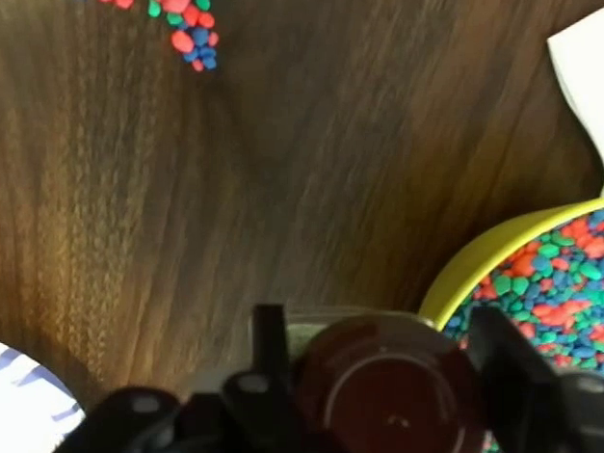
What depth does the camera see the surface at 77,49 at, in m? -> The surface at 77,49 sits about 0.267 m away.
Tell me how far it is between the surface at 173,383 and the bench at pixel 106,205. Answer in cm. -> Around 9.3 cm.
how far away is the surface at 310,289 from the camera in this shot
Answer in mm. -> The depth is 325 mm.
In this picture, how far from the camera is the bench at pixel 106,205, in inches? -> It's about 11.4 in away.
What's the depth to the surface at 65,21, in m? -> I'd say 0.263 m.
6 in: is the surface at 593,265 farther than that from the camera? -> Yes.
